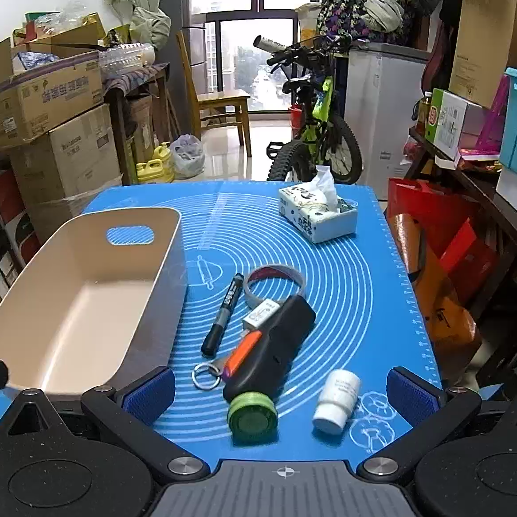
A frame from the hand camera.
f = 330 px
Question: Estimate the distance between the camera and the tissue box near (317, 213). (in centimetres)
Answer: I'd estimate 54.9 cm.

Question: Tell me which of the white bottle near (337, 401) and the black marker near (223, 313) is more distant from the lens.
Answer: The black marker is the farther one.

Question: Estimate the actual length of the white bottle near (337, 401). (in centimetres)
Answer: It measures roughly 7.0 cm.

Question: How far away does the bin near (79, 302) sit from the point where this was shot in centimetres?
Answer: 45.0 cm.

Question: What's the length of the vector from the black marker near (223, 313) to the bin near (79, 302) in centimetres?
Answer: approx 24.5 cm

